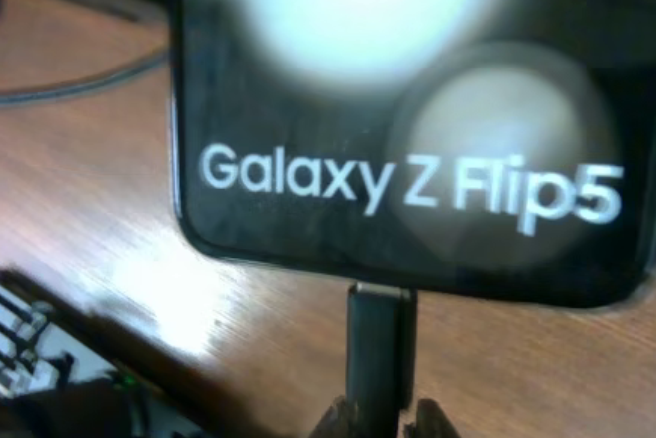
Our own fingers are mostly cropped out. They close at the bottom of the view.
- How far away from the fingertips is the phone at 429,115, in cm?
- I'd put it at 6.1 centimeters.
